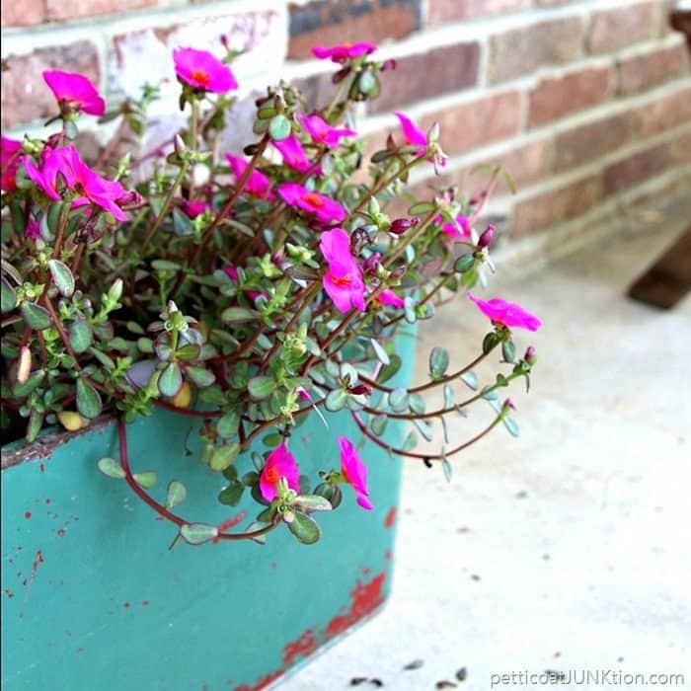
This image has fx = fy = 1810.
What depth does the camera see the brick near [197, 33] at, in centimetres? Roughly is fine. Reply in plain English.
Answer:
The brick near [197, 33] lies at roughly 181cm from the camera.
